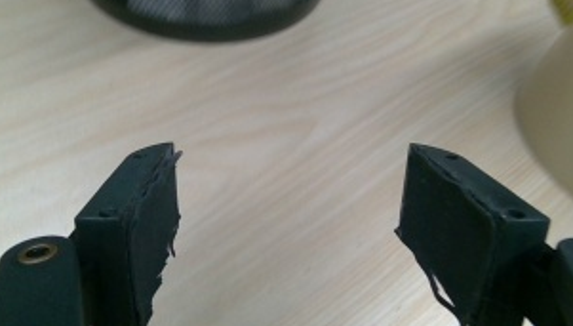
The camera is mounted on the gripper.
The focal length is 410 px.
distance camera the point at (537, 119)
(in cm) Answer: 25.0
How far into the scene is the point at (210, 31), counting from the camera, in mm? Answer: 251
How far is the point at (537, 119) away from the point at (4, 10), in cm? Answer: 32.8
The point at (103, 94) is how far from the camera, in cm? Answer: 21.7
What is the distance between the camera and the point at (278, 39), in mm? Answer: 269
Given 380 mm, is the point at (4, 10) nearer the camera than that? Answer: Yes.
